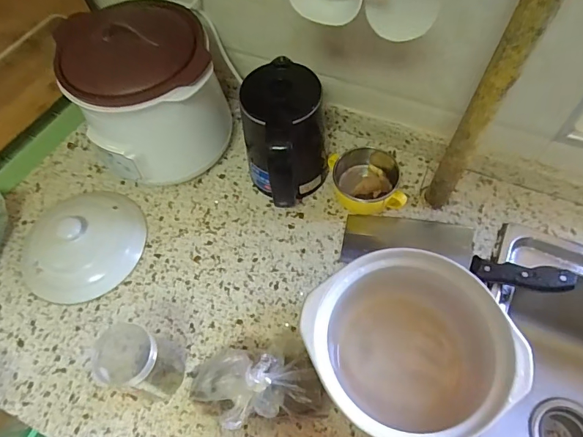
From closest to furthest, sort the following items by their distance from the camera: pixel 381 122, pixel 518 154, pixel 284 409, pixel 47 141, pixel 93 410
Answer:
pixel 284 409 → pixel 93 410 → pixel 518 154 → pixel 381 122 → pixel 47 141

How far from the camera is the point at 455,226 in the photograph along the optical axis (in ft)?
1.999

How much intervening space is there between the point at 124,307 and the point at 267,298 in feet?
0.664

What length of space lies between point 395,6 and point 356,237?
0.330 metres

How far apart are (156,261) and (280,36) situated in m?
0.392

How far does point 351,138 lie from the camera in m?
0.713

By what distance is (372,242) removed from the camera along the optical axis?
634 millimetres

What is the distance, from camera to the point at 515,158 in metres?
0.612

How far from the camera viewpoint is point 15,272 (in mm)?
630

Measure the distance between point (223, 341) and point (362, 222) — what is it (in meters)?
0.263

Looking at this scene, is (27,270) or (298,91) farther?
(27,270)

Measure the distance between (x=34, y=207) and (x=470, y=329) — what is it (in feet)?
2.213

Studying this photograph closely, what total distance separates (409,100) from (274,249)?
297 mm

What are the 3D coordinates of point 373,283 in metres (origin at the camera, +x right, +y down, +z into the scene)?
(0.105, 0.082, 0.537)

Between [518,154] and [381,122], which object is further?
[381,122]

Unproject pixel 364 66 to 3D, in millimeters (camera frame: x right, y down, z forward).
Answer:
(107, -223, 621)

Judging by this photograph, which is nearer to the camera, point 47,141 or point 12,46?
point 12,46

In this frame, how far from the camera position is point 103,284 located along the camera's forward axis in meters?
0.612

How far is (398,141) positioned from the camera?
0.682m

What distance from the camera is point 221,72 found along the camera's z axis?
2.408ft

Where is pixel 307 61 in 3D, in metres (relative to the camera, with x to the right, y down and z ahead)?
(0.026, -0.246, 0.661)

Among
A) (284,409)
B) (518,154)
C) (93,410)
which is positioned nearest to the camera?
(284,409)

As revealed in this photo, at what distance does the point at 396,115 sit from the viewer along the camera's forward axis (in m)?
0.655
